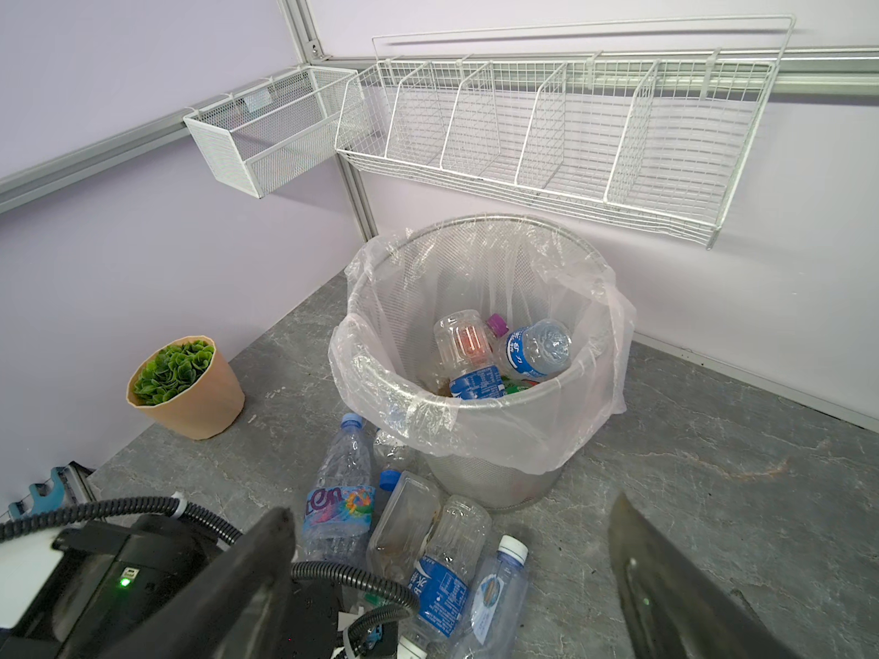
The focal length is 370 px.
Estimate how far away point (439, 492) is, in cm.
52.2
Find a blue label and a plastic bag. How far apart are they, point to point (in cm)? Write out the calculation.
Blue label: pixel (439, 588), depth ≈ 39.7 cm
Plastic bag: pixel (512, 266), depth ≈ 47.3 cm
Offset across the image ≈ 34.6 cm
Depth offset = 47.3 - 39.7 = 7.6 cm
Distance = √(offset across the image² + depth offset²) = √(34.6² + 7.6²) = 35.4 cm
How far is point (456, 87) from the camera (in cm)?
59.2
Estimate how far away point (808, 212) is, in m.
0.431
